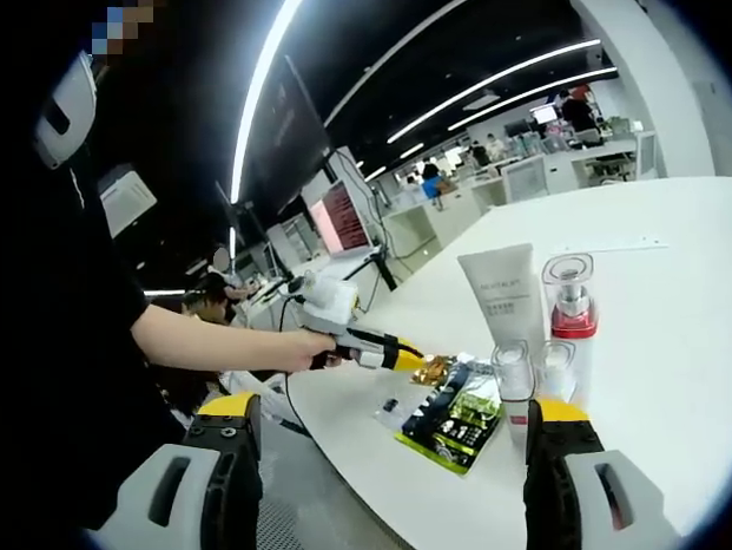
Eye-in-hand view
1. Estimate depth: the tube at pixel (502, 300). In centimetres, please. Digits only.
16.7
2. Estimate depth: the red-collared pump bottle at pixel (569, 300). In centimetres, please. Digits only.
12.4
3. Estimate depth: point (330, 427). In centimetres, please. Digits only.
34.0
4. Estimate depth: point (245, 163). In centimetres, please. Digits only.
300.5
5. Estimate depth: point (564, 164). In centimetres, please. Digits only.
150.9
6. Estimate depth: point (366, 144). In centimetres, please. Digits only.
496.7
